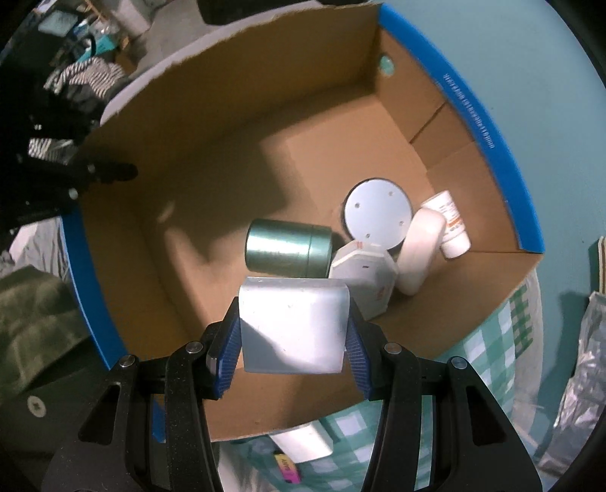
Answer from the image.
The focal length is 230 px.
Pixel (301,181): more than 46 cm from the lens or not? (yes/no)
no
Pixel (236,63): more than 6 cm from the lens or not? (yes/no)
yes
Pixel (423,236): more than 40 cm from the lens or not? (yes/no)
no
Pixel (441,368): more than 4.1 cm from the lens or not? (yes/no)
yes
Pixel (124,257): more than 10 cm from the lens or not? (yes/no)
yes
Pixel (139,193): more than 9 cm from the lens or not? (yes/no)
yes
